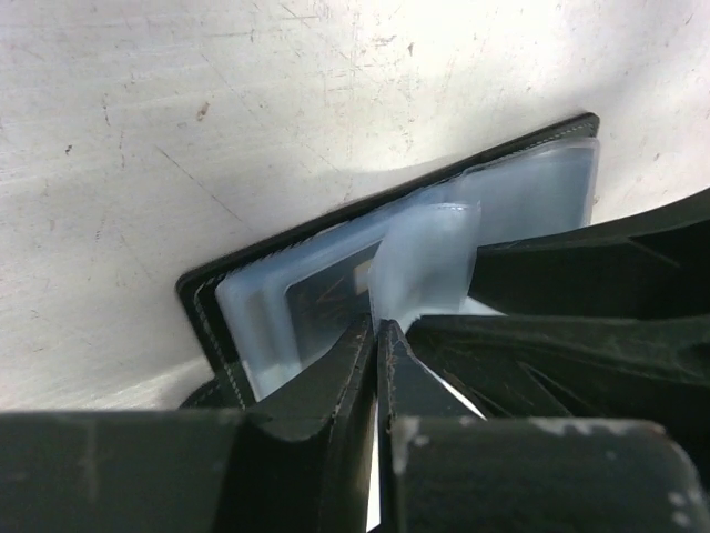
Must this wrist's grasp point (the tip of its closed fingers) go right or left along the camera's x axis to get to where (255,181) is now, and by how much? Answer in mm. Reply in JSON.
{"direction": "left", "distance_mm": 32}

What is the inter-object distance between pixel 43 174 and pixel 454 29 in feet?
0.33

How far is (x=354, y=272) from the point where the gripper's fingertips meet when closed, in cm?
1.9

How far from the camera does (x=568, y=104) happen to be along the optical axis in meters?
0.17

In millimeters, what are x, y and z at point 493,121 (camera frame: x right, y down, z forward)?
(45, -47, 152)

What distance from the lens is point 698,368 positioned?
0.305 feet

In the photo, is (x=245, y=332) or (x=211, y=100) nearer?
(x=211, y=100)

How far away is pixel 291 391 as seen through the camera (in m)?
0.09

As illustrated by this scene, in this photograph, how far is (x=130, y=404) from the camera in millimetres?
139

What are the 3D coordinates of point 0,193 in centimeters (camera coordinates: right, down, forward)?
(-6.7, -1.4, 9.6)

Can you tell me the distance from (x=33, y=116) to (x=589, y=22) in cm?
15.5

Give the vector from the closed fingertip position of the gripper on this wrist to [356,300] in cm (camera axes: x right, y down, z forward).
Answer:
(-0.7, -0.8, 0.4)

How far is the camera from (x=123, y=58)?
0.306 feet

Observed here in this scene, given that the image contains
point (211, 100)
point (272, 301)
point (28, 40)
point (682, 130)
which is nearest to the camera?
point (28, 40)

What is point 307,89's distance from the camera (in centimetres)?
11.5

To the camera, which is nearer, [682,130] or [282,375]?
[282,375]

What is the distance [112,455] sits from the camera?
0.03 meters

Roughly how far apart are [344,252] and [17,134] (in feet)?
0.26

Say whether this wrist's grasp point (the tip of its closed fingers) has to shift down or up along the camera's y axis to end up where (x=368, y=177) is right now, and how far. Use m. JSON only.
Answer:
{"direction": "up", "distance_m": 0.044}

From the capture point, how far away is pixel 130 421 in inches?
1.34

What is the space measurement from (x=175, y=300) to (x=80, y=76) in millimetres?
57

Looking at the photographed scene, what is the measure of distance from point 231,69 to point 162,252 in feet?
0.15

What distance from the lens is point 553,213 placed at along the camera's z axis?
18.3 centimetres

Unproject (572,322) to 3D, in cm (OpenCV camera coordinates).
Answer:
(5.4, 1.4, 11.5)

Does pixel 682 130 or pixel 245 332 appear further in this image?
pixel 682 130

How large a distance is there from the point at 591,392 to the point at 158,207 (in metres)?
0.11

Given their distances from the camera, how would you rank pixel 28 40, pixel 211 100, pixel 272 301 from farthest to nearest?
1. pixel 272 301
2. pixel 211 100
3. pixel 28 40
